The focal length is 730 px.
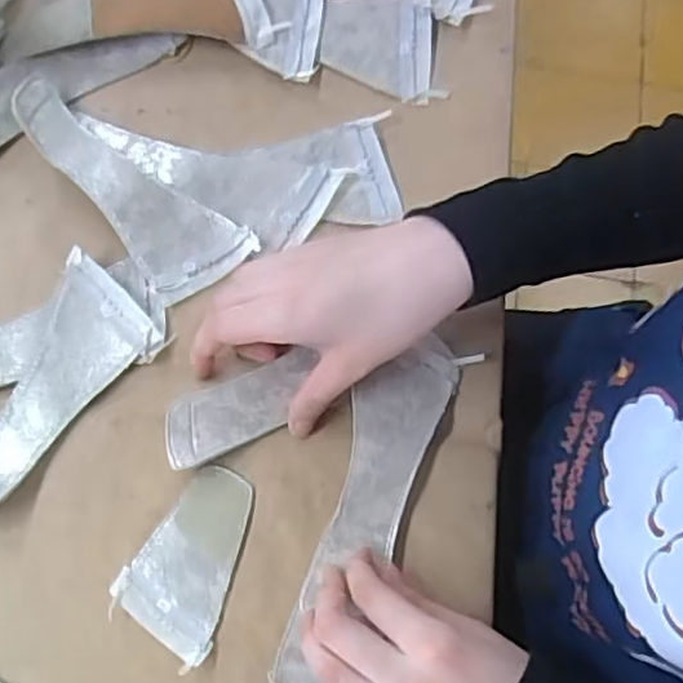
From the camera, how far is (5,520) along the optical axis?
36.2 cm

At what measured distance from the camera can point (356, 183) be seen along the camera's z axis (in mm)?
458

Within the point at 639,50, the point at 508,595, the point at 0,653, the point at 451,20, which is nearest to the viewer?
the point at 0,653

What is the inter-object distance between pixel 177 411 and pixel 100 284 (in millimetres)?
87

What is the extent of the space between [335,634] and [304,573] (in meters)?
0.06

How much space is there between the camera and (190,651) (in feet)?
1.13

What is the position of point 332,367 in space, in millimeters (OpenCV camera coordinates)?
(-7, 16, 374)

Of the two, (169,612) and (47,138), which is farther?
(47,138)

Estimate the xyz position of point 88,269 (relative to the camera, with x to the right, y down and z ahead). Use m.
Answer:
(-0.145, -0.039, 0.412)

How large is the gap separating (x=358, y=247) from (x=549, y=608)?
0.711 ft

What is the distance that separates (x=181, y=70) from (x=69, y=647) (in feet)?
1.15

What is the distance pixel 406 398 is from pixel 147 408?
14.2cm

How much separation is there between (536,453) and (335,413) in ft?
0.43

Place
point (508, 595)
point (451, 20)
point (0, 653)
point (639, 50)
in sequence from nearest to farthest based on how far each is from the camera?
point (0, 653) < point (508, 595) < point (451, 20) < point (639, 50)

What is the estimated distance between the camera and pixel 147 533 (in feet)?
1.21

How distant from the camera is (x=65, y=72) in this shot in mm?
464

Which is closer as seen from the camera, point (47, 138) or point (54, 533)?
point (54, 533)

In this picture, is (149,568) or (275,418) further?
(275,418)

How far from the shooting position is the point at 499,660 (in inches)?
12.35

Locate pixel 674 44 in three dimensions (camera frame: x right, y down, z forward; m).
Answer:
(0.562, -0.494, 1.472)

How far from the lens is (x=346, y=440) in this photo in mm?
404

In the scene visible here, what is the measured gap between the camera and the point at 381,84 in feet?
1.60

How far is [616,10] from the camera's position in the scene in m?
1.54
